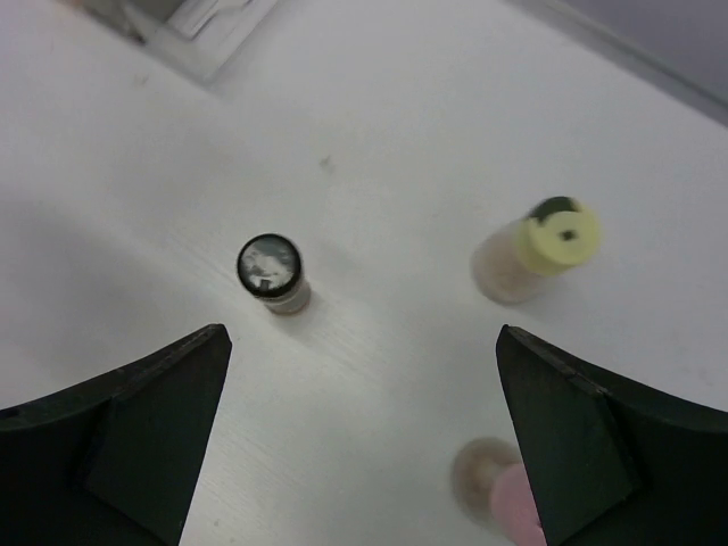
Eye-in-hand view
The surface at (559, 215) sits 0.29 m from the camera.
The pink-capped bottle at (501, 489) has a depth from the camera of 0.26 m.
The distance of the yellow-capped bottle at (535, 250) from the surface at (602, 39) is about 0.32 m.
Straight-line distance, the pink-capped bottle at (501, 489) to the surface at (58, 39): 0.54 m.
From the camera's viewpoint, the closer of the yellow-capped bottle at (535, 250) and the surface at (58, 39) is the yellow-capped bottle at (535, 250).
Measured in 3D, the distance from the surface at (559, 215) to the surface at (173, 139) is 0.33 m.
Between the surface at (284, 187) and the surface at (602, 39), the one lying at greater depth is the surface at (602, 39).
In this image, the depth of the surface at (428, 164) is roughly 0.41 m.
